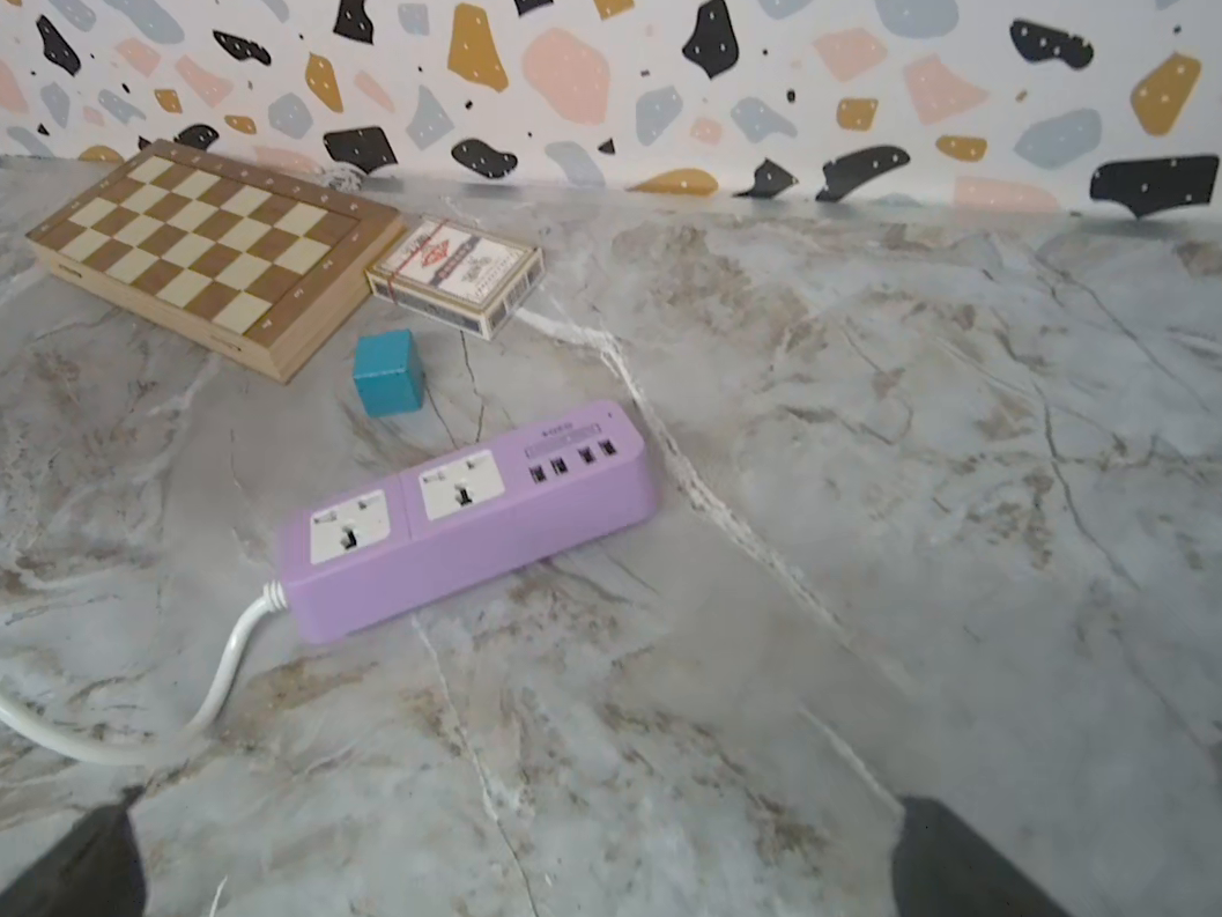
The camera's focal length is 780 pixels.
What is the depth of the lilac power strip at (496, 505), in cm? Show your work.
Physical size ~ 15.3 cm
Edge pixels: (285, 588), (645, 447)
Size in the image = sqrt((645 - 285)**2 + (588 - 447)**2) = 387 px
Depth = focal length * physical size / size in the image = 780 * 15.3 / 387 = 30.8 cm
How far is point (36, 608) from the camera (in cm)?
36.8
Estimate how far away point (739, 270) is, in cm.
43.5
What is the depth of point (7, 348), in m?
0.498
